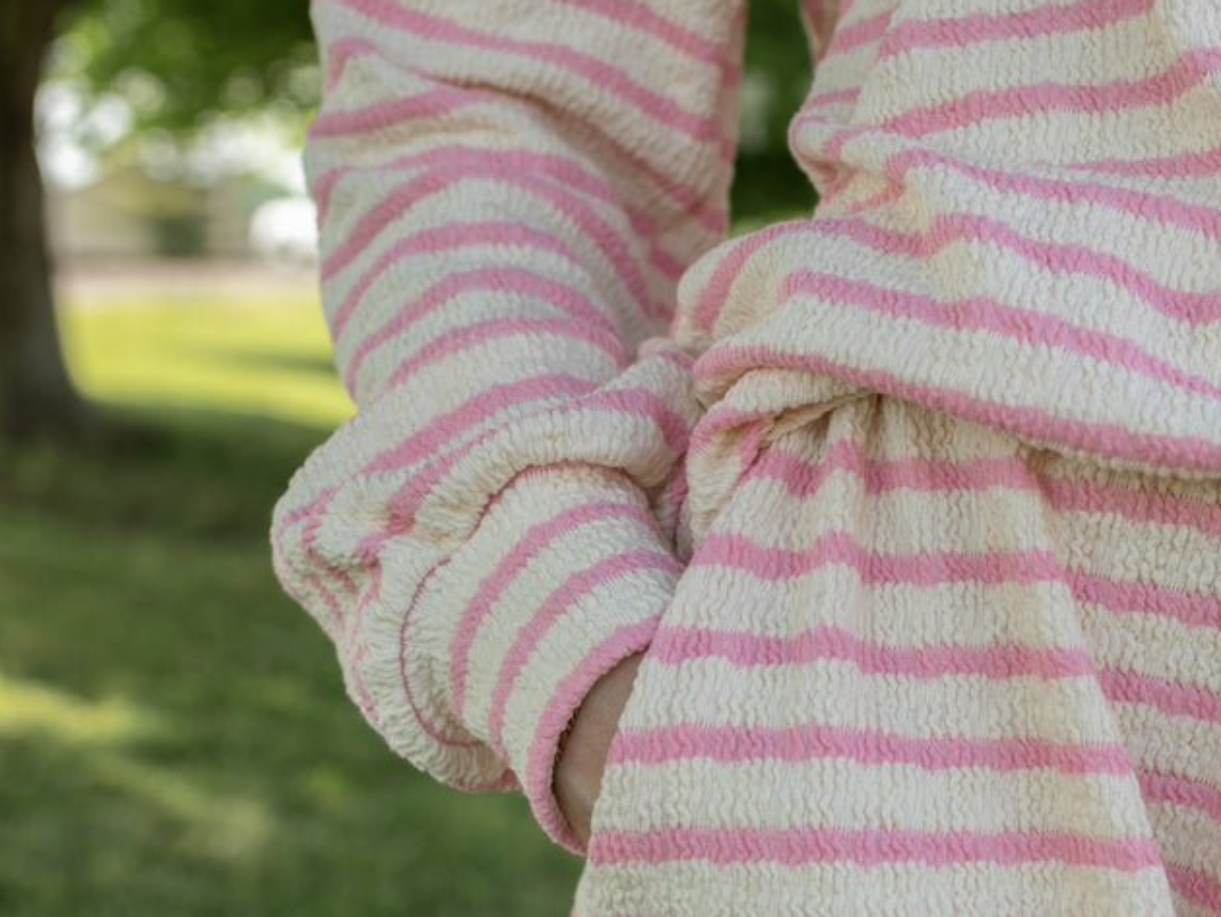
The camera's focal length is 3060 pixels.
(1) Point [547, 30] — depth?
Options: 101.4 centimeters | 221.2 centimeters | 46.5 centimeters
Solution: 101.4 centimeters
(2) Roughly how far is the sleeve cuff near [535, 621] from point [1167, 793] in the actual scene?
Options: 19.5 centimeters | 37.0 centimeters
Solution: 19.5 centimeters
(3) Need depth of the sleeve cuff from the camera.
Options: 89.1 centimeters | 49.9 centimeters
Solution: 89.1 centimeters
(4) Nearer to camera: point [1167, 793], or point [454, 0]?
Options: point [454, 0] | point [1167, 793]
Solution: point [1167, 793]
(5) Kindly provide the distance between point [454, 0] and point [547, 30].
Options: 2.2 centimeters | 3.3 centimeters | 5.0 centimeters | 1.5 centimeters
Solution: 3.3 centimeters
